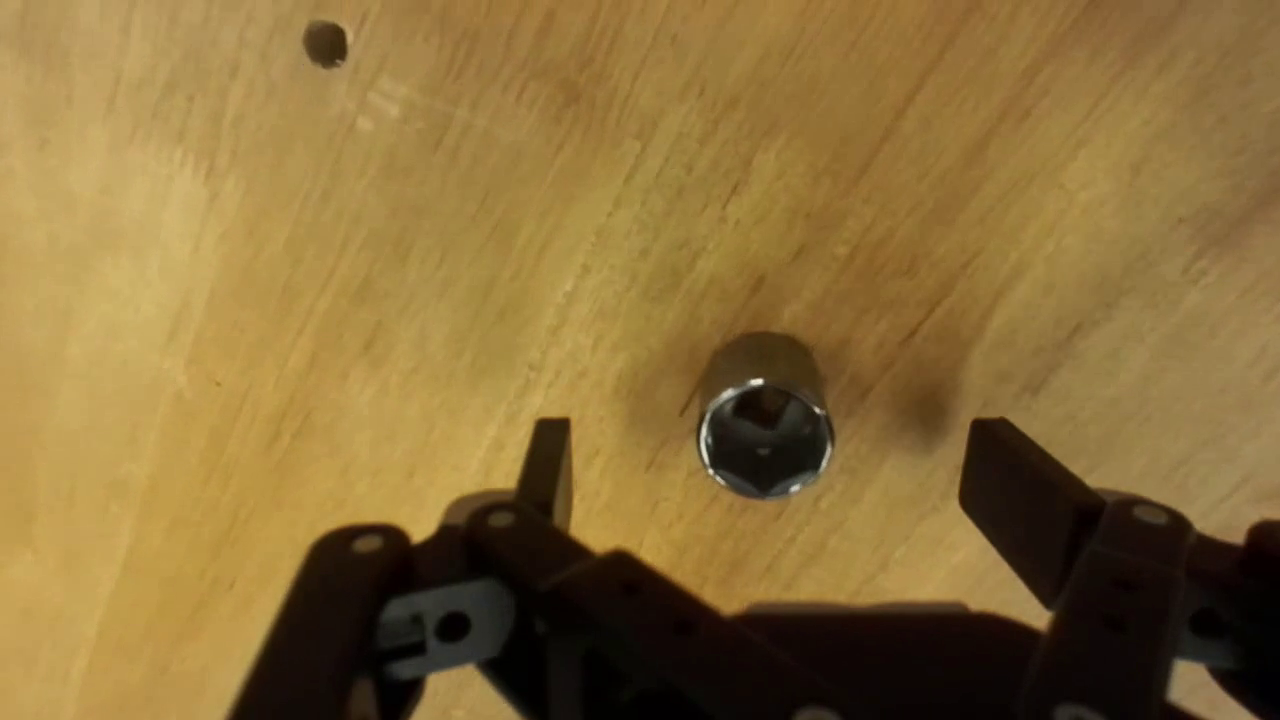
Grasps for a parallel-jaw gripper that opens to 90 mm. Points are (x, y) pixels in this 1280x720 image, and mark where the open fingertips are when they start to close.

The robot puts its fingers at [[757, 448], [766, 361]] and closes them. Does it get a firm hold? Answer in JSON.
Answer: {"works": false, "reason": "too_narrow"}

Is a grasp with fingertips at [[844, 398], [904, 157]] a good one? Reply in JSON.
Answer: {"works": false, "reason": "finger_hits_object"}

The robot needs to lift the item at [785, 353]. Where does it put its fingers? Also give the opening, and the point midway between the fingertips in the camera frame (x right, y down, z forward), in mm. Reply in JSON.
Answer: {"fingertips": [[653, 407], [878, 403]], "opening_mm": 51, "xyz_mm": [28, 10, 168]}

